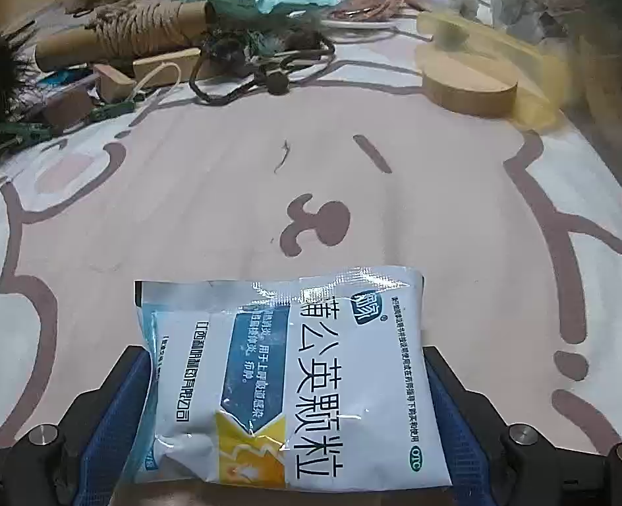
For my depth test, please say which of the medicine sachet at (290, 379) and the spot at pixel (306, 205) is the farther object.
The spot at pixel (306, 205) is further away.
